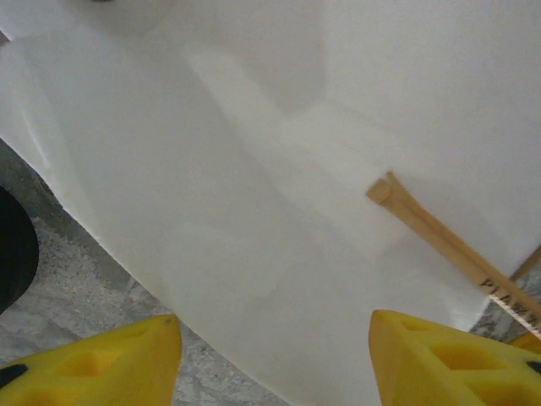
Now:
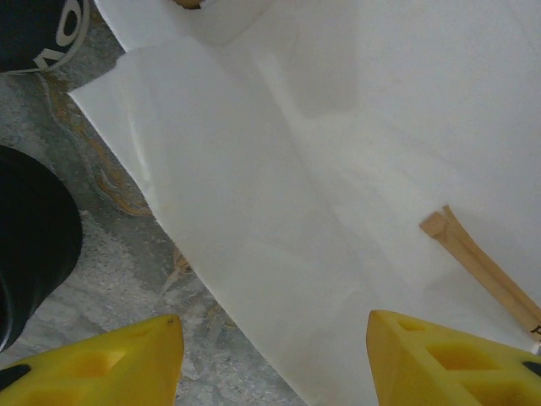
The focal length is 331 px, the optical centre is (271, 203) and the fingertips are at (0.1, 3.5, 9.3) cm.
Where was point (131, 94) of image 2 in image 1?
[19, 84]
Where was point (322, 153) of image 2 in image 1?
[259, 132]
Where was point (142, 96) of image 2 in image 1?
[31, 84]
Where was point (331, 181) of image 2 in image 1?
[271, 159]
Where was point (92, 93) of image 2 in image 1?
out of view
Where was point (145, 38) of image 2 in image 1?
[33, 28]
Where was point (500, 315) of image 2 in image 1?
[451, 274]
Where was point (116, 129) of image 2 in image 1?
[8, 122]
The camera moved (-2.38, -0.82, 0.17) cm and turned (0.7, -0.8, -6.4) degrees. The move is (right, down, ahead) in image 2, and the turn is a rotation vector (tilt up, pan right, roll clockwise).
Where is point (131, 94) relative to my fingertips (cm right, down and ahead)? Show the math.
In image 1: (19, 84)
Lens distortion: small
Without the rotation = (19, 84) rotated by (-0.7, 0.8, 6.4) degrees = (42, 63)
Parallax in x = 42 − 131 = -89 px
Pixels from centre = 42 − 271 = -229 px
Depth = (focal length × move right − pixels from centre × move ahead) / parallax = (331 × (-2.38) − (-229) × 0.17) / (-89) = (-787.78 − (-38.93)) / (-89) = -748.85 / (-89) = 8.4 cm
Right of the camera = (x − centre x) × depth / focal length = (131 − 271) × 8.4 / 331 = -3.6 cm
Down from the camera = (y − centre y) × depth / focal length = (94 − 203) × 8.4 / 331 = -2.8 cm
From the fingertips = (right, down, depth) − fingertips = (-3.6, -2.8, 8.4) − (0.1, 3.5, 9.3) = (-3.7, -6.3, -0.9) cm
Would the fingertips close on that exact spot? no
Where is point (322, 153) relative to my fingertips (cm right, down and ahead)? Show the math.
In image 1: (259, 132)
Lens distortion: small
Without the rotation = (259, 132) rotated by (-0.7, 0.8, 6.4) degrees = (271, 136)
Parallax in x = 271 − 322 = -51 px
Pixels from centre = 271 − 271 = 0 px
Depth = (focal length × move right − pixels from centre × move ahead) / parallax = (331 × (-2.38) − 0 × 0.17) / (-51) = (-787.78 − 0) / (-51) = -787.78 / (-51) = 15.4 cm
Right of the camera = (x − centre x) × depth / focal length = (322 − 271) × 15.4 / 331 = 2.4 cm
Down from the camera = (y − centre y) × depth / focal length = (153 − 203) × 15.4 / 331 = -2.3 cm
From the fingertips = (right, down, depth) − fingertips = (2.4, -2.3, 15.4) − (0.1, 3.5, 9.3) = (2.3, -5.8, 6.1) cm
Would the fingertips close on that exact spot? no
